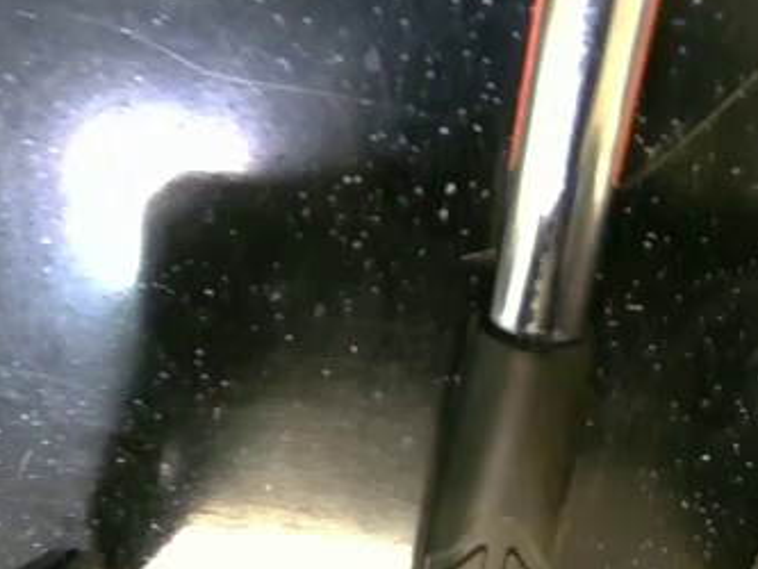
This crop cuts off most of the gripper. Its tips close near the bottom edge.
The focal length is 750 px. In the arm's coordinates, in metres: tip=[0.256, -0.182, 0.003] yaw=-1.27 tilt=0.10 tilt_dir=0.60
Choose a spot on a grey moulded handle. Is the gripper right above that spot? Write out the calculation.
Grey moulded handle: pixel (499, 510)
Spot straight below the gripper: (428, 561)
Offset right in the image ~ 0.009 m
Offset up in the image ~ 0.012 m
Image right, in the arm's axes = (cos(yaw), sin(yaw)) = (cos(-1.27), sin(-1.27)) = (0.296, -0.955)
Image up, in the arm's axes = (-sin(yaw), cos(yaw)) = (0.955, 0.296)
Move = offset right * image right + offset up * image up = 0.009 * (0.296, -0.955) + 0.012 * (0.955, 0.296) = (0.014, -0.005) m
New position = tip + move = (0.256, -0.182) + (0.014, -0.005) = (0.270, -0.187) m
Distance to move = sqrt(0.014**2 + (-0.005)**2) = 0.015 m
Lined up (within 0.02 m)? 0.015 < 0.02, so yes
